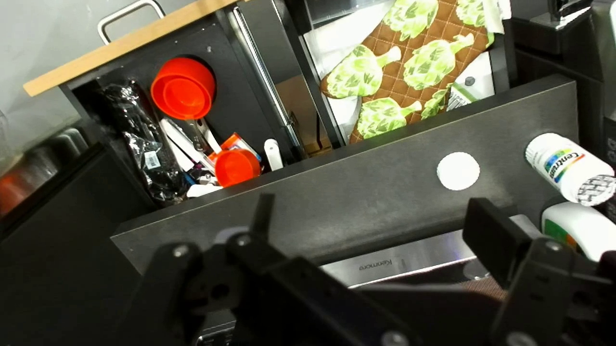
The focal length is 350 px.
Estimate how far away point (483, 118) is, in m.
0.45
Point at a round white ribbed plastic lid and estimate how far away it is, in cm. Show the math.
Pixel: (458, 169)
Opposite edges: (443, 185), (472, 157)
Size in the image = √((472 - 443)² + (185 - 157)²) = 40 px
True size ≈ 5.4 cm
Depth = focal length · true size / size in the image = 350 · 5.4 / 40 = 47.3 cm
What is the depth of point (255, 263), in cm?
10.2
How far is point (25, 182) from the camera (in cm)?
48.7
